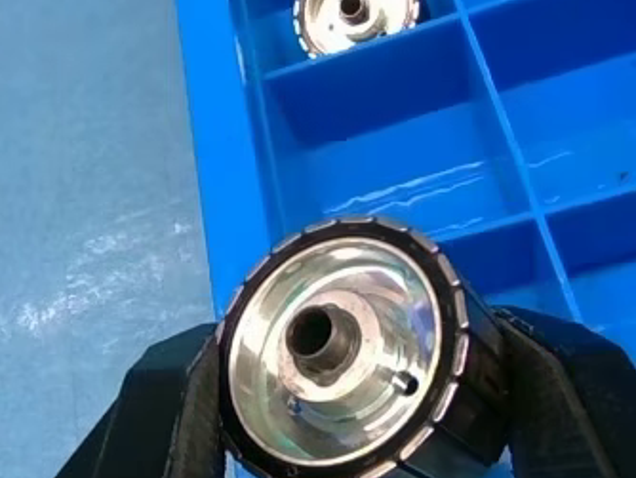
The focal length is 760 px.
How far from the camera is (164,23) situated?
26.1cm

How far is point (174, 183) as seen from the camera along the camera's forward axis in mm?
231

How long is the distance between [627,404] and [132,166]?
0.190m

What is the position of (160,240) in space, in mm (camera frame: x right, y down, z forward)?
(-48, 1, 223)

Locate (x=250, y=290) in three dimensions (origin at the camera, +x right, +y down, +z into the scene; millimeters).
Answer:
(-10, 7, 107)

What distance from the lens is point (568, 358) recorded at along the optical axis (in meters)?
0.083

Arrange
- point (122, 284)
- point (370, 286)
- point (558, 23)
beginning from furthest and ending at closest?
1. point (122, 284)
2. point (558, 23)
3. point (370, 286)

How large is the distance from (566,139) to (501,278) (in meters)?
0.047

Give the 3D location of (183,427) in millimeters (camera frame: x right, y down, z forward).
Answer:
(-14, 20, 77)

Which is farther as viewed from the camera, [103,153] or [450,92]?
[103,153]

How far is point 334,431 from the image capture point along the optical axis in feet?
0.305

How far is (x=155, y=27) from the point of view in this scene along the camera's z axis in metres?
0.261

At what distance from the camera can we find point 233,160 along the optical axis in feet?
0.491

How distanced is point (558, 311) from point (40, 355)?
147mm

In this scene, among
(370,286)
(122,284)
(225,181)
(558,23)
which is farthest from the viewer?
(122,284)

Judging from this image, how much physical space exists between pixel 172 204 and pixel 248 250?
0.097 metres

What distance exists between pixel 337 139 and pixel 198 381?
5.13 inches

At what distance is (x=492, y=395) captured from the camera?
9.5 cm

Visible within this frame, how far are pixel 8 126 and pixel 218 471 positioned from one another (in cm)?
20.4

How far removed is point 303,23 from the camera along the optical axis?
0.206 meters

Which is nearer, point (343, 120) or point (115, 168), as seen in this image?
point (343, 120)

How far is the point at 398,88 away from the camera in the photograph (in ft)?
0.642

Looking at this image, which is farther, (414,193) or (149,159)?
(149,159)
